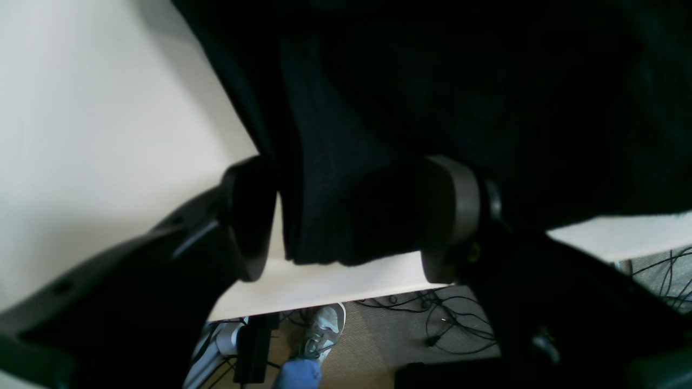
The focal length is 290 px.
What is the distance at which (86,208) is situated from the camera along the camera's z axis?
0.172 meters

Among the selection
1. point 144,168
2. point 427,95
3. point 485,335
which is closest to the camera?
point 427,95

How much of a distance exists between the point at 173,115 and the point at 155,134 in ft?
0.051

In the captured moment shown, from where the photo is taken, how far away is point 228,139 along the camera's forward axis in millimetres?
138

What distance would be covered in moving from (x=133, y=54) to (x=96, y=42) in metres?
0.025

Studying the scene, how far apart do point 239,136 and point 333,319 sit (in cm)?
91.2

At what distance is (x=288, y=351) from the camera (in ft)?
3.174

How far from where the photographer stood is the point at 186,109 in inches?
5.57

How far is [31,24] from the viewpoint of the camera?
0.158 metres

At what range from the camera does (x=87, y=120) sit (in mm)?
159

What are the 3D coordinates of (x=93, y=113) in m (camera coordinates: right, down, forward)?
(-0.140, -0.046, 0.157)

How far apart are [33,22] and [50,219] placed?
0.374ft

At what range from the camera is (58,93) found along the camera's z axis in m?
0.161

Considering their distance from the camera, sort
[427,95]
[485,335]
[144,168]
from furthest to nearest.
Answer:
[485,335], [144,168], [427,95]

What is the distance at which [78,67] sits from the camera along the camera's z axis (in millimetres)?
154

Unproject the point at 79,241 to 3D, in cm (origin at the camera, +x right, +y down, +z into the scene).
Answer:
(-16.7, 2.7, 17.8)

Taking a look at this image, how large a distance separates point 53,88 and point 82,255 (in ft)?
0.325

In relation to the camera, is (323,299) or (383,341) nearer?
(323,299)

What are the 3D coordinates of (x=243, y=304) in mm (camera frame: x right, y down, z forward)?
(-58, 57, 157)

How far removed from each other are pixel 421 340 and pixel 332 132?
0.992 metres

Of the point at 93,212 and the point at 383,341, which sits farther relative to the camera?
the point at 383,341

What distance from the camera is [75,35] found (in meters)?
0.151

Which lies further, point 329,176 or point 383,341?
point 383,341
